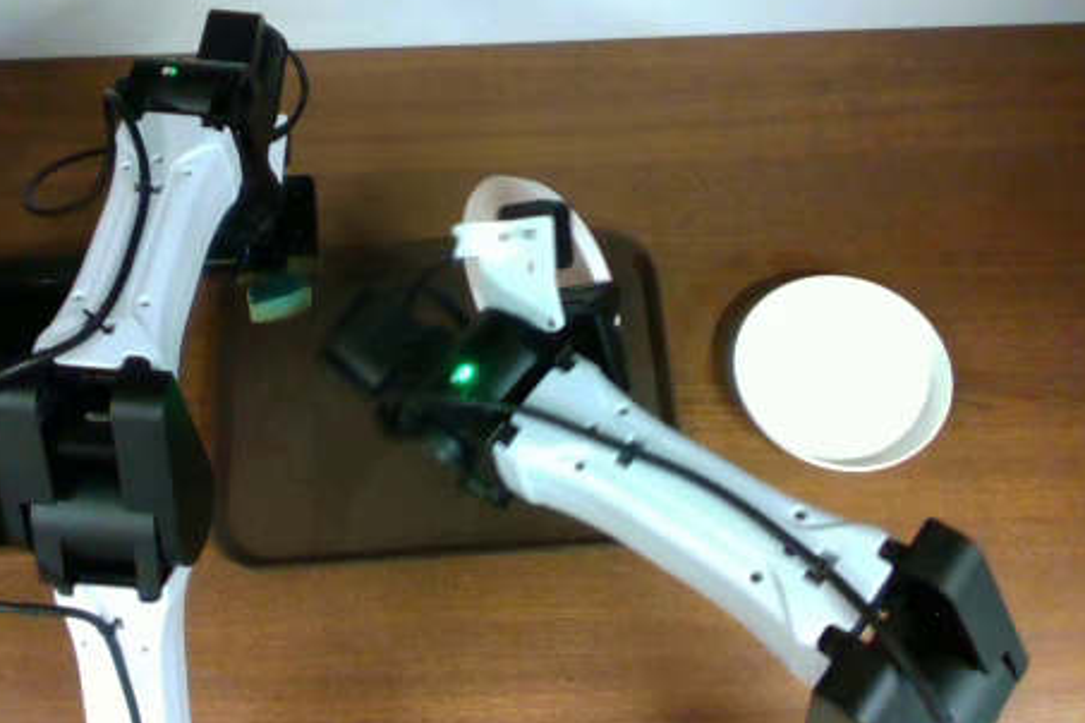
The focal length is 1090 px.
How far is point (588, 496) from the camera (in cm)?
51.5
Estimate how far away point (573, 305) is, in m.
0.68
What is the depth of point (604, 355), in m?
0.66
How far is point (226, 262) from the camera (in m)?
0.82
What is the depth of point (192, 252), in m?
0.61
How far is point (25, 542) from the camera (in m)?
0.57
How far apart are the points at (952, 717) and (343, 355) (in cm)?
35.9
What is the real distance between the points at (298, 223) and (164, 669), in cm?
34.8
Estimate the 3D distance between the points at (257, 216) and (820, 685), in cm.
50.6
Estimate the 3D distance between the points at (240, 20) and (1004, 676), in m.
0.59
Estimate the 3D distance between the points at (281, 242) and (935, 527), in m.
0.52
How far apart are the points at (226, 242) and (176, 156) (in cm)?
19.7
